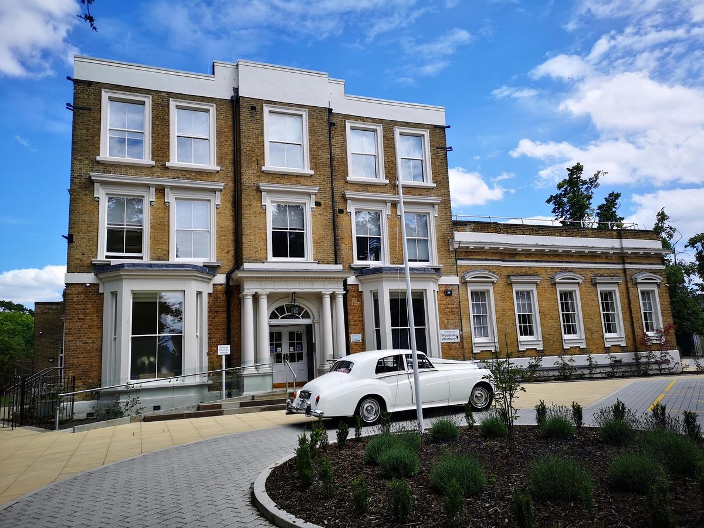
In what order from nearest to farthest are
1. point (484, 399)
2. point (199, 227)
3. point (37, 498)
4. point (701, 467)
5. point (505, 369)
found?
point (701, 467)
point (37, 498)
point (505, 369)
point (484, 399)
point (199, 227)

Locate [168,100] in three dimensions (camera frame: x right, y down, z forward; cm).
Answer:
(-653, -584, 1797)

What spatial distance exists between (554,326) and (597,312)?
2.82 meters

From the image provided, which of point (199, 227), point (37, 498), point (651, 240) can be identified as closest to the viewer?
point (37, 498)

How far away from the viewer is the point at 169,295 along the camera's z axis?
52.5 feet

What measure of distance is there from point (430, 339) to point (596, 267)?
1077 centimetres

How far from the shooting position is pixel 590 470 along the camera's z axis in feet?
19.0

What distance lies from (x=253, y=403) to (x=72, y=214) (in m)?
8.40

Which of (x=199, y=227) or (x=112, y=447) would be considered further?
(x=199, y=227)

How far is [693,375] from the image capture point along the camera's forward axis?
22953mm

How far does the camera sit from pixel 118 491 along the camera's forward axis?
6.73 meters

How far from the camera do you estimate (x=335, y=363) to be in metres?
12.2

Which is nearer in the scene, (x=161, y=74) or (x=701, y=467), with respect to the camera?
(x=701, y=467)

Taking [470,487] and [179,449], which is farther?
[179,449]

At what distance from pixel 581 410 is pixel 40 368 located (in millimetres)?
29941

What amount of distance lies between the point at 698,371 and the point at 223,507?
86.1ft

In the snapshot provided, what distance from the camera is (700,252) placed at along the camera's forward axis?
3341 cm

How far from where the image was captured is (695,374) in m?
23.3

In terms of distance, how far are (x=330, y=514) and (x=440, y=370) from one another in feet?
23.1

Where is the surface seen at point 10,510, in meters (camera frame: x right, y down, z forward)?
(-4.21, 3.05, 6.23)

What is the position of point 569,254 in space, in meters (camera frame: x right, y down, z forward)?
(10.34, -0.43, 23.98)

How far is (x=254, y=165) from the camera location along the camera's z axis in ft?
60.5

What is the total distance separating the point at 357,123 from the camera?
67.6 feet
